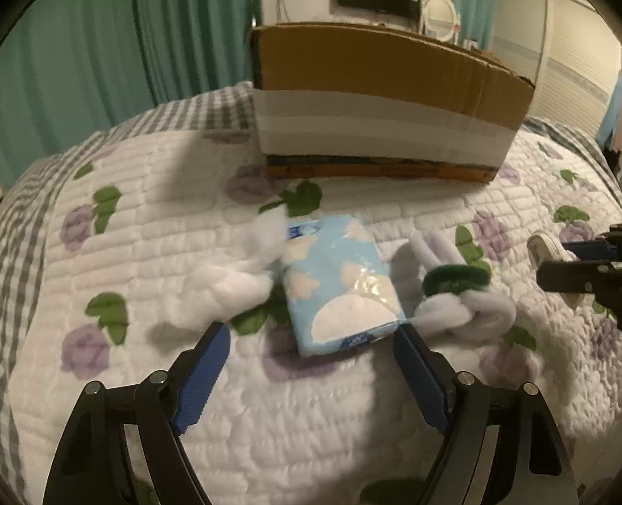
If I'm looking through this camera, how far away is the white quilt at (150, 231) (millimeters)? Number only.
148

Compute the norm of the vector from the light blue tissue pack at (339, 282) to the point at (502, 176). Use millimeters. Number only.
232

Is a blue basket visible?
no

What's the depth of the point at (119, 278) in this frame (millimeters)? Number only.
130

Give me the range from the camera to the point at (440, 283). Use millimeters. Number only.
118

